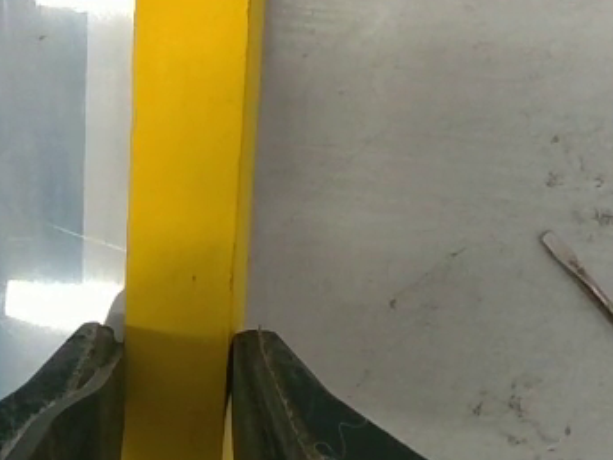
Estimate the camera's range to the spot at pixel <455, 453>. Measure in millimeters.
about 190 millimetres
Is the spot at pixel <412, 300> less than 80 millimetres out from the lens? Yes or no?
no
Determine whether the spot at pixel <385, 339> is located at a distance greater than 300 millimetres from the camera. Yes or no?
no
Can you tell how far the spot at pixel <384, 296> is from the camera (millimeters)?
about 182 millimetres
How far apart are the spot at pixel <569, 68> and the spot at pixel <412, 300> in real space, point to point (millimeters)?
about 60 millimetres
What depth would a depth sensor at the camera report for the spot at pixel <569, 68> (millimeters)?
about 173 millimetres
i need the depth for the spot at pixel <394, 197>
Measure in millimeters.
about 178 millimetres
